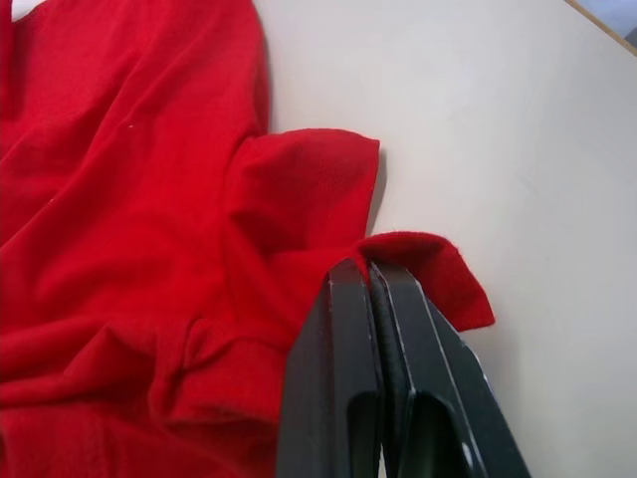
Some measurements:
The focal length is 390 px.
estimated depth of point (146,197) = 15.5 cm
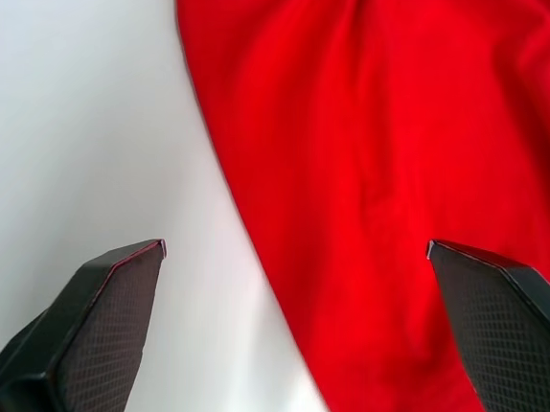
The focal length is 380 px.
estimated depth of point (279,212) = 16.7 cm
